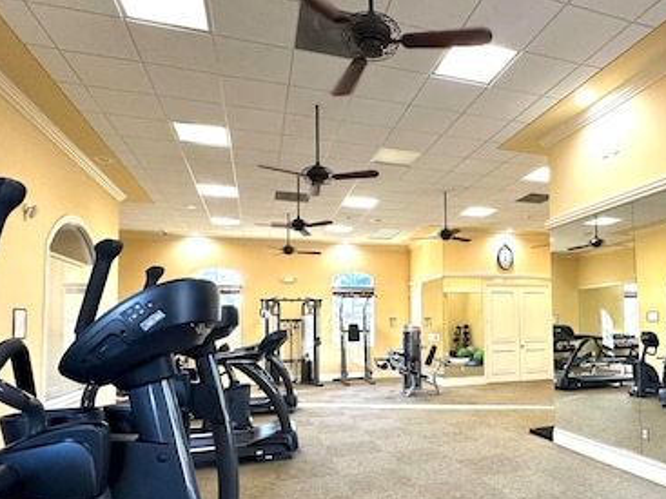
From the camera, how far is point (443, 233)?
9.09 meters

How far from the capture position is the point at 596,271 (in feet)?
17.6

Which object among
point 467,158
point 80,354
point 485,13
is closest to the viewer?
point 80,354

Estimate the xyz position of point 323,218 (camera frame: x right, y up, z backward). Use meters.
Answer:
(-0.08, 0.55, -9.93)

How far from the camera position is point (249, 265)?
1221 cm

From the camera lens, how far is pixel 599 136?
4.65 m

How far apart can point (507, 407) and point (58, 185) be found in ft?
21.4

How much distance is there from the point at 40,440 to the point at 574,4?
3.78 metres

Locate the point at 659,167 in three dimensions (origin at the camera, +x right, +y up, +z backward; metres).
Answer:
(2.73, 0.69, -3.83)

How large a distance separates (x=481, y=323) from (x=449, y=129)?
637cm

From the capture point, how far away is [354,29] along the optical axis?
3.12 meters

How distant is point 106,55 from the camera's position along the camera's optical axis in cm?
455

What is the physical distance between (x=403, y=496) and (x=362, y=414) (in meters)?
3.64

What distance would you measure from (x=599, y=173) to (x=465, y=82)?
1579mm

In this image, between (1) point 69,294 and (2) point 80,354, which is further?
(1) point 69,294

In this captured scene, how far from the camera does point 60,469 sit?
1147 mm

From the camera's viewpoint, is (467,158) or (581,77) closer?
(581,77)

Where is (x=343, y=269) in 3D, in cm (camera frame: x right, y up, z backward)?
(37, -53, -1243)

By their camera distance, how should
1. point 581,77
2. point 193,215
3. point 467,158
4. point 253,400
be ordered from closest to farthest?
1. point 581,77
2. point 467,158
3. point 253,400
4. point 193,215

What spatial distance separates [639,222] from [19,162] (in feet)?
18.8

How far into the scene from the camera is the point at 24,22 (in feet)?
13.7

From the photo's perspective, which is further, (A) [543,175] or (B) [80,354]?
(A) [543,175]

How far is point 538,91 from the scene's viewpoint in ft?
14.9
